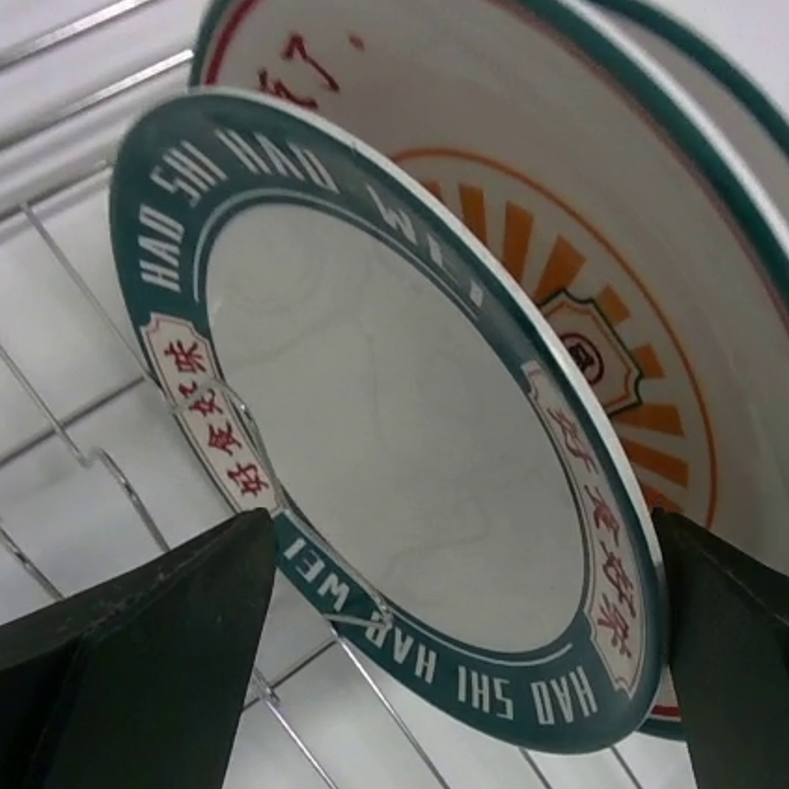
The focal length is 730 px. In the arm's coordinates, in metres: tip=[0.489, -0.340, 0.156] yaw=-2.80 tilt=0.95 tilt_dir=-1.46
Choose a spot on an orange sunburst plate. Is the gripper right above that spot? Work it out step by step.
Orange sunburst plate: pixel (642, 357)
Going straight down, the gripper lands at: (410, 510)
Offset right in the image ≈ 0.034 m
Offset up in the image ≈ 0.033 m
Image right, in the arm's axes = (cos(yaw), sin(yaw)) = (cos(-2.80), sin(-2.80)) = (-0.942, -0.335)
Image up, in the arm's axes = (-sin(yaw), cos(yaw)) = (0.335, -0.942)
Move = offset right · image right + offset up · image up = 0.034 · (-0.942, -0.335) + 0.033 · (0.335, -0.942) = (-0.021, -0.042) m
Target = tip + move = (0.489, -0.340) + (-0.021, -0.042) = (0.468, -0.382) m
Distance to move = √((-0.021)² + (-0.042)²) = 0.047 m
Lined up (within 0.02 m)? 0.047 ≥ 0.02, so no
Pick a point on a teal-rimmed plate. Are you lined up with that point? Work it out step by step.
Teal-rimmed plate: pixel (390, 415)
Going straight down, the gripper lands at: (410, 510)
Offset right in the image ≈ -0.008 m
Offset up in the image ≈ 0.024 m
Image right, in the arm's axes = (cos(yaw), sin(yaw)) = (cos(-2.80), sin(-2.80)) = (-0.942, -0.335)
Image up, in the arm's axes = (-sin(yaw), cos(yaw)) = (0.335, -0.942)
Move = offset right · image right + offset up · image up = -0.008 · (-0.942, -0.335) + 0.024 · (0.335, -0.942) = (0.016, -0.020) m
Target = tip + move = (0.489, -0.340) + (0.016, -0.020) = (0.505, -0.360) m
Distance to move = √(0.016² + (-0.020)²) = 0.026 m
Lined up (within 0.02 m)? 0.026 ≥ 0.02, so no
